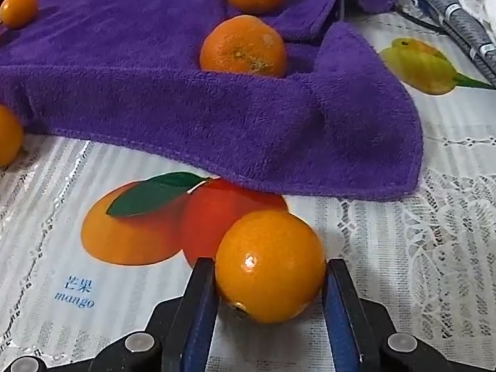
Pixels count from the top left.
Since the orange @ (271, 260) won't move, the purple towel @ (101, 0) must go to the right in the image to meet it.
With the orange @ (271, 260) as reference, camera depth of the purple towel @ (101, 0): farther.
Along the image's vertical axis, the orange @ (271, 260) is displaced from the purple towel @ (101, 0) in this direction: down.
